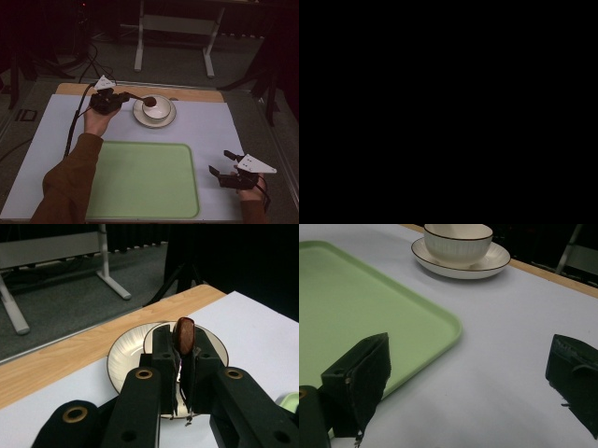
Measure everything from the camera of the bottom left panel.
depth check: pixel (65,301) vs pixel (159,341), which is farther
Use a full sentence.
Given pixel (65,301) and pixel (159,341), the farther one from the lens is pixel (65,301).
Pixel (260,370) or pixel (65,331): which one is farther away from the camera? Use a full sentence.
Between pixel (260,370) and pixel (65,331), the object deeper in the scene is pixel (65,331).
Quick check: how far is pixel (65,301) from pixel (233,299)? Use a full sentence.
The straight-line distance between pixel (65,301) and pixel (233,299) is 132 cm.
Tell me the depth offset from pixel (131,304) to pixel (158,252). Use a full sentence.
In this image, pixel (158,252) is behind pixel (131,304) by roughly 85 cm.
